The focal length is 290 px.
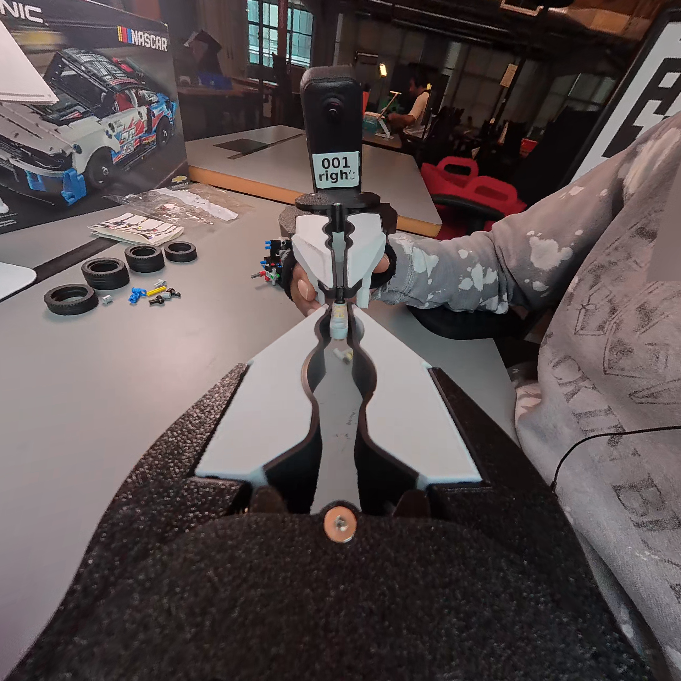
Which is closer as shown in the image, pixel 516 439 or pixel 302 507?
pixel 302 507

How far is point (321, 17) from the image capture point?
4600mm

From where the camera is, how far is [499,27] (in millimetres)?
4296

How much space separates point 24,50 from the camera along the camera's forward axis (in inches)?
13.97

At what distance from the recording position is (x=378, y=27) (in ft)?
15.306

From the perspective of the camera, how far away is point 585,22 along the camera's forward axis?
401.2 cm

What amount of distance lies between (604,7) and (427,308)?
669.0cm

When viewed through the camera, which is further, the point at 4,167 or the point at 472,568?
the point at 4,167

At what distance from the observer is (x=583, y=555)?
2.03 inches

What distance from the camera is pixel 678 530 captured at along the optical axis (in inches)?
6.65

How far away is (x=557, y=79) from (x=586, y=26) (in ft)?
1.847

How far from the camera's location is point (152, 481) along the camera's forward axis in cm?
6.2

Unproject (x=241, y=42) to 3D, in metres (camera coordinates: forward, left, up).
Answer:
(3.855, 1.333, 4.018)

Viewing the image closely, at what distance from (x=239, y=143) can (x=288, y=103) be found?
3682 millimetres

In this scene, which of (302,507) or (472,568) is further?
(302,507)

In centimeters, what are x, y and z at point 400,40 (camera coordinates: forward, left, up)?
(472.1, -99.3, 495.0)

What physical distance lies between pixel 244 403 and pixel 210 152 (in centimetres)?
96.9

